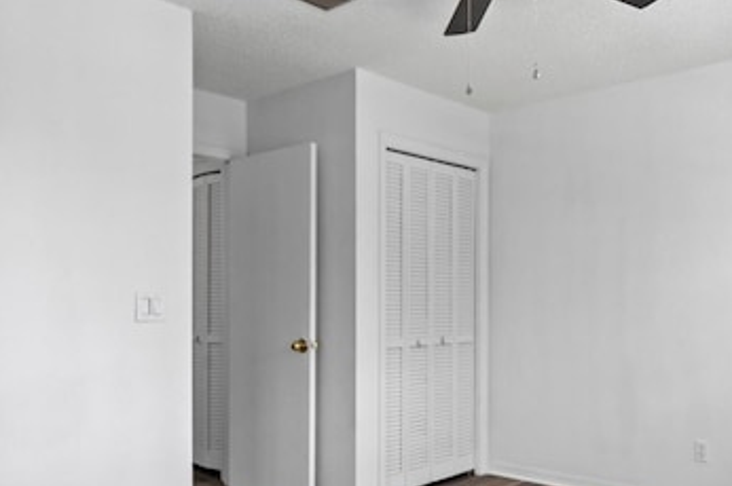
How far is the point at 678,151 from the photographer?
391 centimetres

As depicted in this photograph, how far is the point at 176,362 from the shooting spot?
315 cm

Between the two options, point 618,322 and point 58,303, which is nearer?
point 58,303

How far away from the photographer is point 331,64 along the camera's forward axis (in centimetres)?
401

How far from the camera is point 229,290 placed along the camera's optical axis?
4.57 meters

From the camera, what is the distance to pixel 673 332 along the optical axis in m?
3.85

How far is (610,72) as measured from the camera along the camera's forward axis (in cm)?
398

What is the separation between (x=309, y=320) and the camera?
4.00 meters

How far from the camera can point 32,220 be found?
2.81m

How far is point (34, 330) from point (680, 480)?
3.28 m

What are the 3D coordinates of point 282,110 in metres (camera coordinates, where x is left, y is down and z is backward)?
(0.48, -0.79, -4.51)

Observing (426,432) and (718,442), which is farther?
(426,432)

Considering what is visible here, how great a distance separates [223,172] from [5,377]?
7.57 feet

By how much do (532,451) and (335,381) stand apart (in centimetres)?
144

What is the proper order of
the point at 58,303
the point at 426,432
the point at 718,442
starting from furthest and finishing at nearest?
the point at 426,432, the point at 718,442, the point at 58,303

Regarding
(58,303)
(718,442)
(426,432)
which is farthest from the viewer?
(426,432)

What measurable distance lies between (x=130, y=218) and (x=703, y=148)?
294 cm

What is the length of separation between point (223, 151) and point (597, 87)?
233cm

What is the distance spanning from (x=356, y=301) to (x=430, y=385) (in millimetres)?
857

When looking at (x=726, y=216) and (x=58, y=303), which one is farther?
(x=726, y=216)

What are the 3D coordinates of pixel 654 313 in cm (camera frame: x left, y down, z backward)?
(-167, 41, -394)

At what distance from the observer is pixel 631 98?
4138mm

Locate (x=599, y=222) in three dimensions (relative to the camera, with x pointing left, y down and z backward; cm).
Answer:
(-143, -12, -424)
